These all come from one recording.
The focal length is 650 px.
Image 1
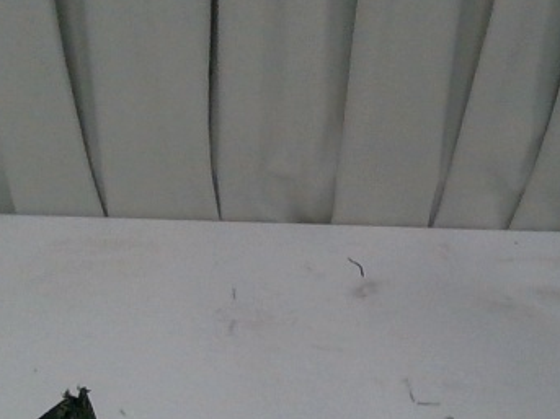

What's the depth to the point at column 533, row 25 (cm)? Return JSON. {"value_cm": 58.5}
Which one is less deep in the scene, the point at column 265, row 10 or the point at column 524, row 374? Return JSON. {"value": "point at column 524, row 374"}
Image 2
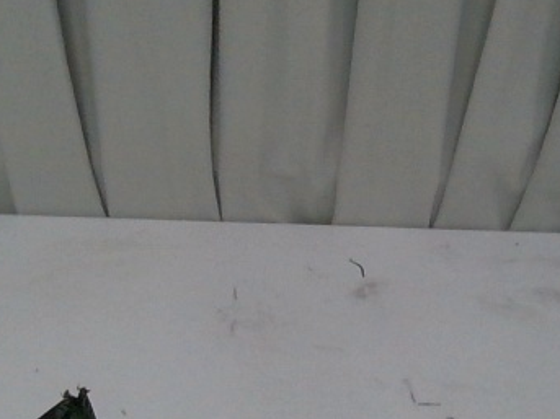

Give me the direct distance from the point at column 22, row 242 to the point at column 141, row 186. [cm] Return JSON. {"value_cm": 13.2}
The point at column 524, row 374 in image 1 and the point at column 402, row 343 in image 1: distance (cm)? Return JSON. {"value_cm": 9.9}
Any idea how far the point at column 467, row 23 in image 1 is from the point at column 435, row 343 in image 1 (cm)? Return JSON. {"value_cm": 28.5}
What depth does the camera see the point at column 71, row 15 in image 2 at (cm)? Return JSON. {"value_cm": 59.5}
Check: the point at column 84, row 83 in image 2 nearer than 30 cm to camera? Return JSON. {"value": false}
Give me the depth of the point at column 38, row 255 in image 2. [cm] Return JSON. {"value_cm": 64.1}
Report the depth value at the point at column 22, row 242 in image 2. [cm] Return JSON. {"value_cm": 66.3}
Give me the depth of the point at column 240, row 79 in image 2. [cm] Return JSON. {"value_cm": 61.3}
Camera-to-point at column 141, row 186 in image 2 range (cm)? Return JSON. {"value_cm": 68.4}
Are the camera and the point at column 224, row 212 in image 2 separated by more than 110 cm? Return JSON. {"value": false}
